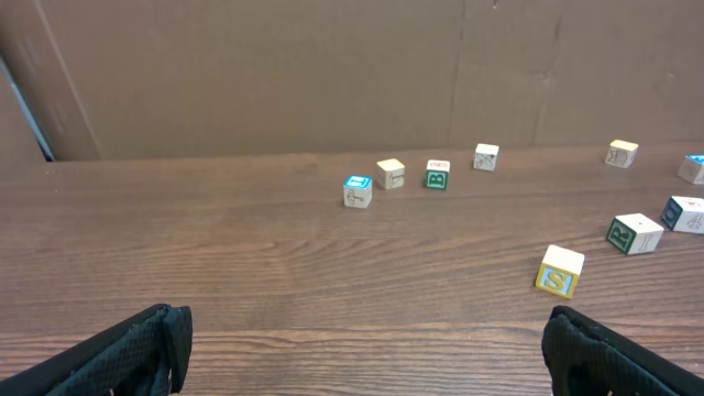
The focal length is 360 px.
remaining stroke from the jaw tips to the yellow cube at (x=563, y=262): 19 centimetres
the yellow cube at (x=563, y=262) lateral offset from jaws: Right 19 centimetres
